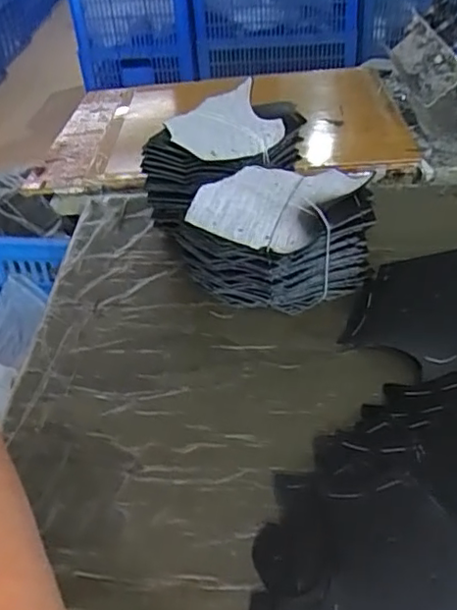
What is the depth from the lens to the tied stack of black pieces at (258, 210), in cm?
56.6
